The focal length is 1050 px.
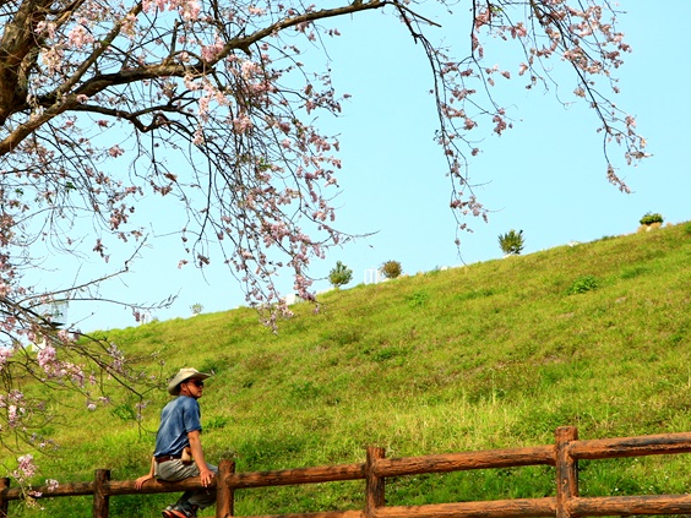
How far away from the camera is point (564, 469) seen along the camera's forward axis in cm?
956

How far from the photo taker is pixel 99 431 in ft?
73.3

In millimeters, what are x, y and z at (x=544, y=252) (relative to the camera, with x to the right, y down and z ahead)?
(5518, -180, 29517)

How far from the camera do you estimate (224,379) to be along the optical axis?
23940mm

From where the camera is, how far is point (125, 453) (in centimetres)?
1974

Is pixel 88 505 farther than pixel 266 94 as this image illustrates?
Yes

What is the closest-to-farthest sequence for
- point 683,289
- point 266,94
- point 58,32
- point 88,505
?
1. point 58,32
2. point 266,94
3. point 88,505
4. point 683,289

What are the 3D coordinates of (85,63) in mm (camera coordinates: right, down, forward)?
(-2809, -2114, 11126)

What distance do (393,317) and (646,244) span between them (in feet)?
23.1

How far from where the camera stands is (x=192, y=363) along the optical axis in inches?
1007

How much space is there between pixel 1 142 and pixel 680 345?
12.3 meters

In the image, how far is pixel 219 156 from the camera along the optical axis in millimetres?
13619

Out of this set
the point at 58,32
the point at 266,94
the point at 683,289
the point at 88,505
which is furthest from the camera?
the point at 683,289

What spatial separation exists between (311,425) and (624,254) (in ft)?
39.4

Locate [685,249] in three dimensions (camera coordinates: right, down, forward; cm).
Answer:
(820, -25, 2585)

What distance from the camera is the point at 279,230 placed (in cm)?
1373

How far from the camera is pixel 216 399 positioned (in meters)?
22.7

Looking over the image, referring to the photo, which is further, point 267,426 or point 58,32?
point 267,426

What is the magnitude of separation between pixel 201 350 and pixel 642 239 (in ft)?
39.6

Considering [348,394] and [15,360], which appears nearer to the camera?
[15,360]

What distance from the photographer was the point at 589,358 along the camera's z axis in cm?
1919

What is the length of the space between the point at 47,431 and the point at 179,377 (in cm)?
1271

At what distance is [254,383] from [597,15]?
41.7ft
